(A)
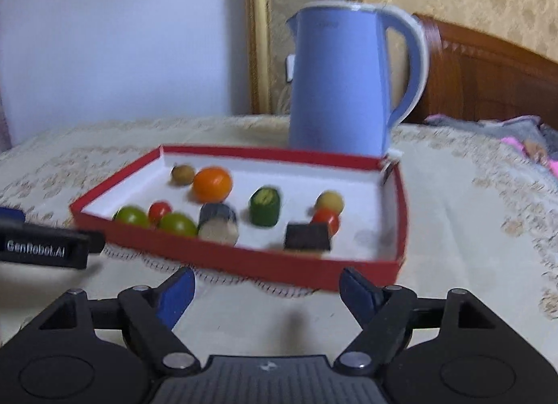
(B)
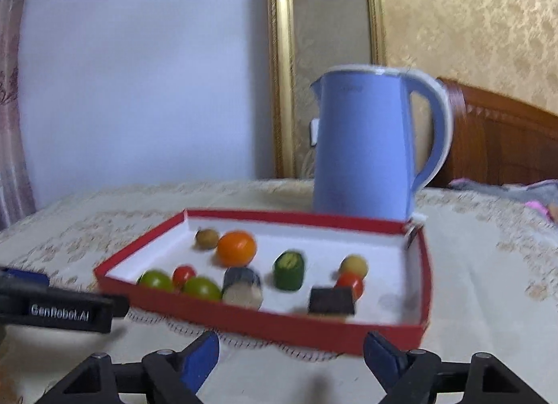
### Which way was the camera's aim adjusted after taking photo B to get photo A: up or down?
Down

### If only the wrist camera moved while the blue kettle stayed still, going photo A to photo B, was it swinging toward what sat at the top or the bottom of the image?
The top

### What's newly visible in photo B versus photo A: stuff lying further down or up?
Up

